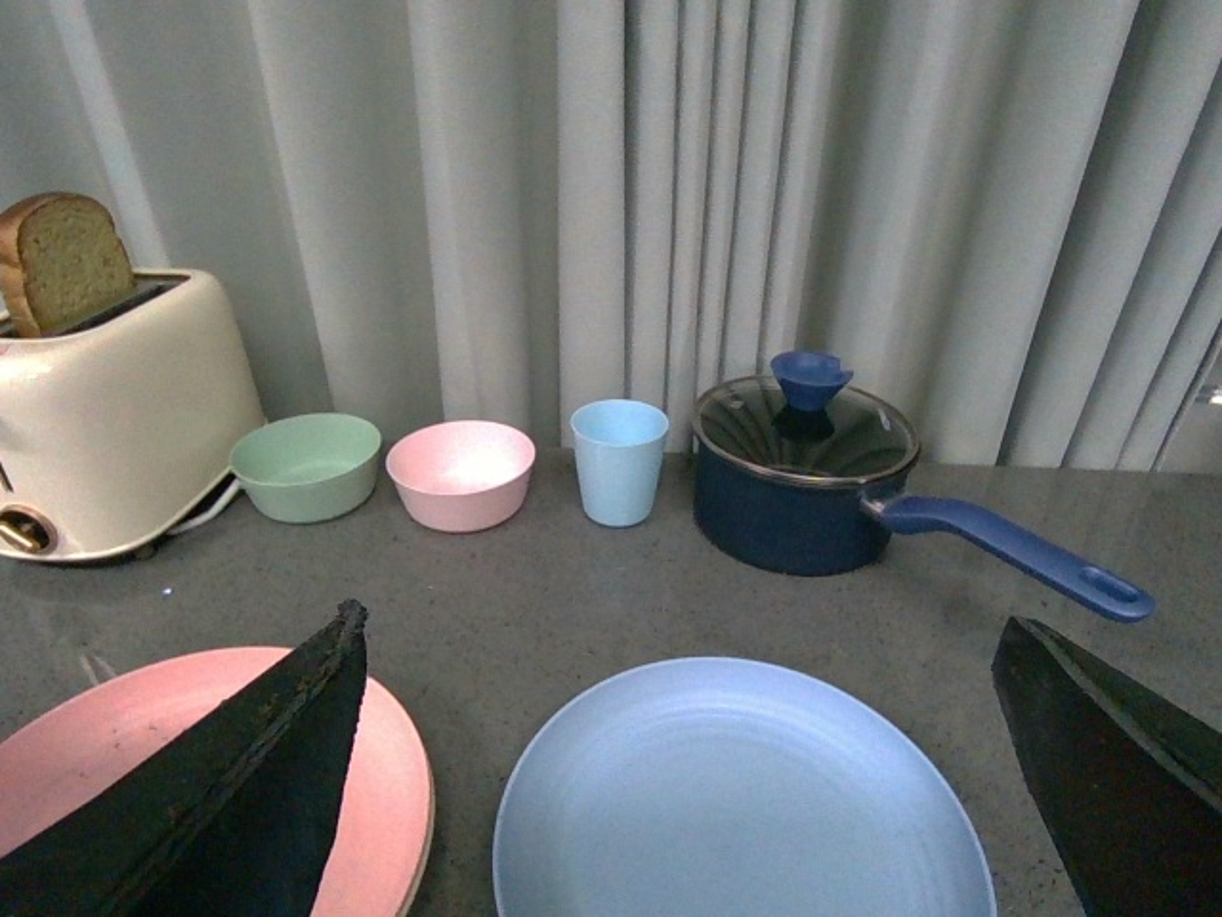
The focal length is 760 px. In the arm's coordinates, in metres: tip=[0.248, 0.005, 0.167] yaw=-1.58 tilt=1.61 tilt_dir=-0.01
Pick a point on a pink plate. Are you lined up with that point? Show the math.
Pink plate: pixel (411, 791)
Where the gripper would land, going straight down: below the picture
Offset right in the picture ~ -0.110 m
Offset up in the picture ~ 0.168 m
Picture right, in the arm's axes = (cos(yaw), sin(yaw)) = (cos(-1.58), sin(-1.58)) = (-0.009, -1.000)
Picture up, in the arm's axes = (-sin(yaw), cos(yaw)) = (1.000, -0.009)
Move = offset right * picture right + offset up * picture up = -0.110 * (-0.009, -1.000) + 0.168 * (1.000, -0.009) = (0.169, 0.108) m
Goal = tip + move = (0.248, 0.005) + (0.169, 0.108) = (0.417, 0.113) m
Distance to move = sqrt(0.169**2 + 0.108**2) = 0.201 m
Lined up (within 0.02 m)? 0.201 >= 0.02, so no
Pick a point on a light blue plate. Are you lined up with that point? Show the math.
Light blue plate: pixel (745, 805)
Where the gripper would land, going straight down: below the picture
Offset right in the picture ~ 0.052 m
Offset up in the picture ~ 0.182 m
Picture right, in the arm's axes = (cos(yaw), sin(yaw)) = (cos(-1.58), sin(-1.58)) = (-0.009, -1.000)
Picture up, in the arm's axes = (-sin(yaw), cos(yaw)) = (1.000, -0.009)
Move = offset right * picture right + offset up * picture up = 0.052 * (-0.009, -1.000) + 0.182 * (1.000, -0.009) = (0.182, -0.054) m
Goal = tip + move = (0.248, 0.005) + (0.182, -0.054) = (0.430, -0.049) m
Distance to move = sqrt(0.182**2 + (-0.054)**2) = 0.190 m
Lined up (within 0.02 m)? 0.190 >= 0.02, so no
